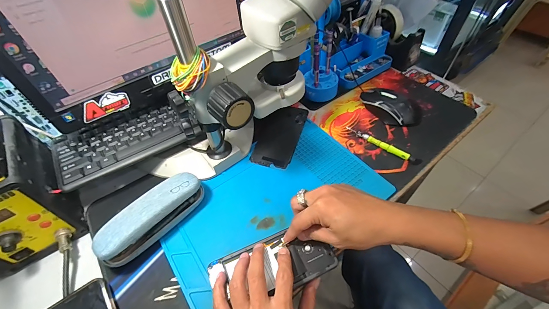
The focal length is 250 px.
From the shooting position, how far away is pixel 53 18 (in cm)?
30.9

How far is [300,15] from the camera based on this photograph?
32.4 centimetres

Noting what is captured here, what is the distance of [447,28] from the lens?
4.580 ft

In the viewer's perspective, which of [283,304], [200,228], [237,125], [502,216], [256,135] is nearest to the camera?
[283,304]

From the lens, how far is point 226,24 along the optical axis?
1.445 feet

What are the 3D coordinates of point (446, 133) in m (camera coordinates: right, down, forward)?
(0.327, -0.039, 0.478)

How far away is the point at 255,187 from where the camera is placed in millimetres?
421

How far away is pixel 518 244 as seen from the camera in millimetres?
261

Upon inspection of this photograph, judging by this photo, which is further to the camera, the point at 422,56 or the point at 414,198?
the point at 422,56

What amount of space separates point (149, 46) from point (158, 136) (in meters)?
0.141

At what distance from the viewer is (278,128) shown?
50.2cm

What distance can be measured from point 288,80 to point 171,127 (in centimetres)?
21.8

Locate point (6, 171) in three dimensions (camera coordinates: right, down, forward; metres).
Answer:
(-0.308, 0.020, 0.290)

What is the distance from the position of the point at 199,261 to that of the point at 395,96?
0.450m

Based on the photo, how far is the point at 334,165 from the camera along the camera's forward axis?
44.4 centimetres

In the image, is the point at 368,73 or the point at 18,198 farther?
the point at 368,73

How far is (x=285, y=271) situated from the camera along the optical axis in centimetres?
30.2

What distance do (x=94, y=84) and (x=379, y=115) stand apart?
1.624ft

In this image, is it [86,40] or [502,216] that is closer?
[86,40]

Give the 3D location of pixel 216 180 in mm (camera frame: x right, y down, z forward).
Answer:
(-99, 44, 431)

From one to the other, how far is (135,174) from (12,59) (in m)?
0.222

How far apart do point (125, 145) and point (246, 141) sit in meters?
0.200

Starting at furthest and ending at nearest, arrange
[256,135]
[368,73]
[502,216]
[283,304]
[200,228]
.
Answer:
[502,216] > [368,73] > [256,135] > [200,228] > [283,304]
